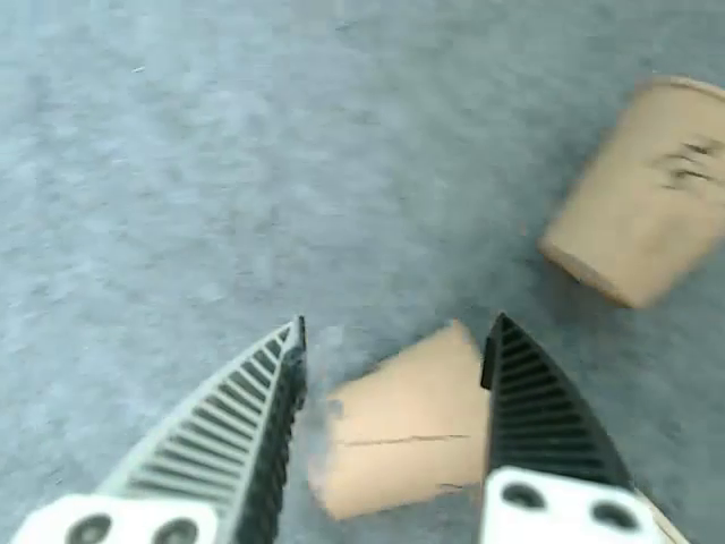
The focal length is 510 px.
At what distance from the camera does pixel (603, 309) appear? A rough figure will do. About 10 in
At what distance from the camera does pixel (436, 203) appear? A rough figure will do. About 10 in
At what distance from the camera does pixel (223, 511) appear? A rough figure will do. About 3 in
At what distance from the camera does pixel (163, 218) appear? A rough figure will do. About 10 in
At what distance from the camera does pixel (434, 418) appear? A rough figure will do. About 8 in
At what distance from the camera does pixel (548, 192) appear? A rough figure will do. About 10 in
